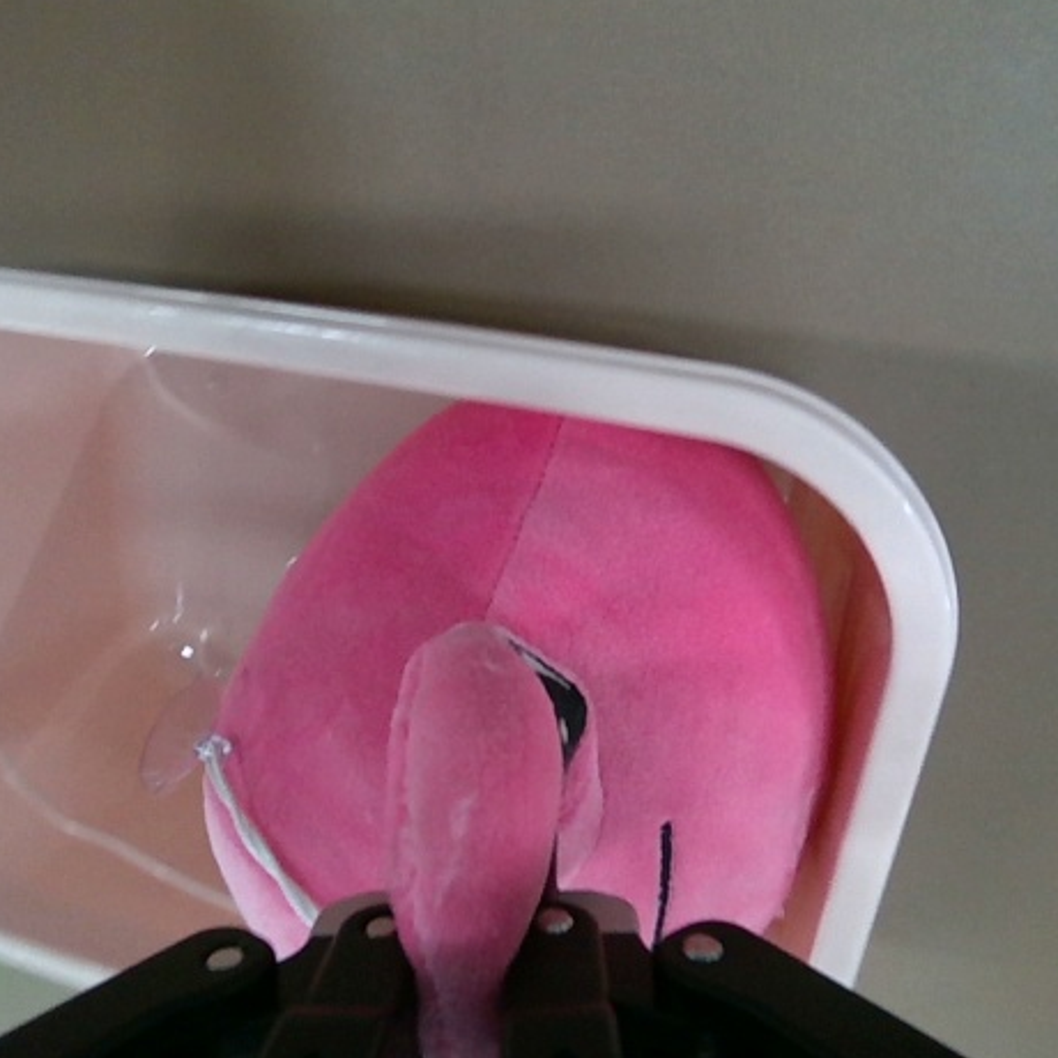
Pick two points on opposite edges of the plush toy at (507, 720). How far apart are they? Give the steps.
Physical size ~ 14.1 cm
Edges: (223, 871), (809, 561)
Size in the image = sqrt((809 - 223)**2 + (871 - 561)**2) = 663 px
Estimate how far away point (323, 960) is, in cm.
11.2
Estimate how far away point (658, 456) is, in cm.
19.9
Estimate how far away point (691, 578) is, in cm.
19.1
